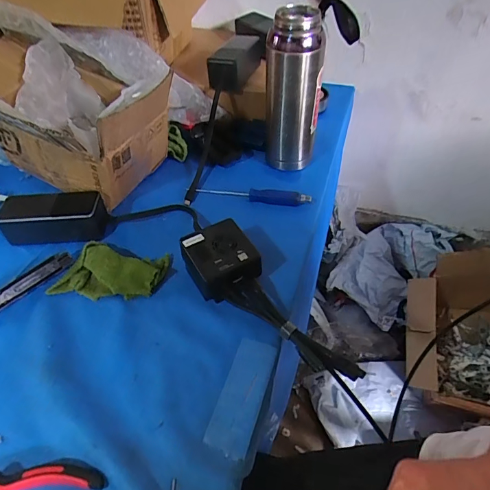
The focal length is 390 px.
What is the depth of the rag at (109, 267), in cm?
48.1
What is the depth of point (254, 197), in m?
0.573
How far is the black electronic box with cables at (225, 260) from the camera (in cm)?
47.0
